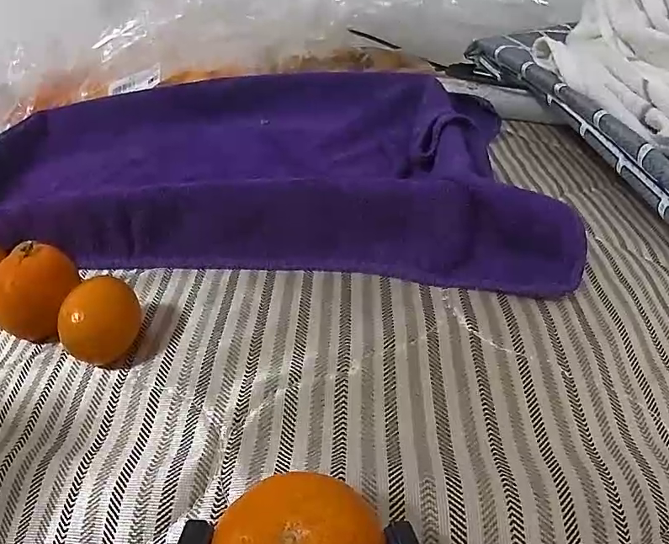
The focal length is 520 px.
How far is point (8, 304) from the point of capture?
0.584ft

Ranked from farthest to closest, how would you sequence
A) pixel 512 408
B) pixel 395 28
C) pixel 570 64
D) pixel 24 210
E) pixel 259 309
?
pixel 395 28 → pixel 570 64 → pixel 24 210 → pixel 259 309 → pixel 512 408

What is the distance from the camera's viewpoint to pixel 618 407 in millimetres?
153

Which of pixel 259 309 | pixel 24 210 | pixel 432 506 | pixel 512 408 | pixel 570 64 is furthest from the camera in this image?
pixel 570 64

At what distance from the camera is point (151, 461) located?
0.140 meters

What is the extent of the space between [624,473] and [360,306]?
0.371 feet

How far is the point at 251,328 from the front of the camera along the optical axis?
7.52 inches

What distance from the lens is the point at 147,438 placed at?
0.487ft

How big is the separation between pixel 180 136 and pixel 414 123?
16.8 cm

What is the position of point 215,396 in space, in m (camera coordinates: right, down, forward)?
(-0.039, 0.040, 0.163)

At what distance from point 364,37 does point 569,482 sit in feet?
1.361

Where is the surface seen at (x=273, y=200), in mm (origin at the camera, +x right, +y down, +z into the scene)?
(-24, -29, 209)

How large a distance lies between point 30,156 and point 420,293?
337 millimetres

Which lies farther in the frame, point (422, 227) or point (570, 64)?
point (570, 64)

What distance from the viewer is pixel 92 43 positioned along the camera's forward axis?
490 millimetres

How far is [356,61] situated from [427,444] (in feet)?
1.264

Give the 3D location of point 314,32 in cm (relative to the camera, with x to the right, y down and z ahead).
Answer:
(-1.4, -22.0, 43.6)

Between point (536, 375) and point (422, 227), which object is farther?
point (422, 227)

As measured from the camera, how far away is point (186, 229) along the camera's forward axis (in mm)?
218

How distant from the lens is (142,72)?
45.6 cm

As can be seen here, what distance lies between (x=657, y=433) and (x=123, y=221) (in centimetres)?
22.8

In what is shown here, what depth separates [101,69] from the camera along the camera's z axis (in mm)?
460
